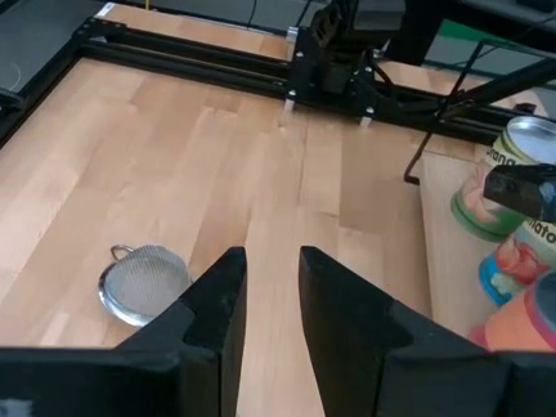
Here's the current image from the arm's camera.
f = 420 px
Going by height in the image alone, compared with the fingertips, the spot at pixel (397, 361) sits lower.
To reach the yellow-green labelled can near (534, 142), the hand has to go right.
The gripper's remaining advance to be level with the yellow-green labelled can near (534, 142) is 24.5 cm.
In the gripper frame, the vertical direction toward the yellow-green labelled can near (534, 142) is down.
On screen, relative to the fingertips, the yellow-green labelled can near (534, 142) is higher.
